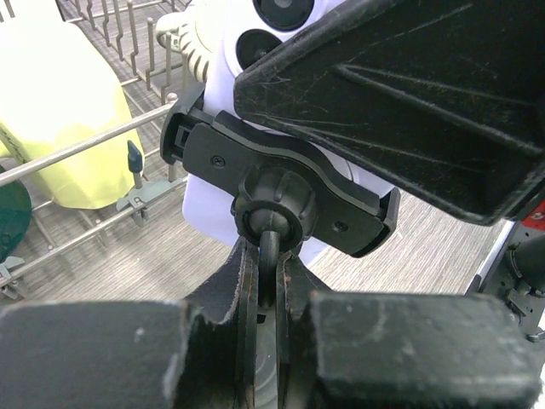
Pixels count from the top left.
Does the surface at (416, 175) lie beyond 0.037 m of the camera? Yes.
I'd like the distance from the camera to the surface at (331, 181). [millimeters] 115 mm.
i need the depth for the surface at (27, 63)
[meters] 0.174 m.
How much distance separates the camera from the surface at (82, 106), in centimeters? 18.5 cm.
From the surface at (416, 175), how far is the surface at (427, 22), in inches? 1.5 in.
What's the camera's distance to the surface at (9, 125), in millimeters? 179 mm.
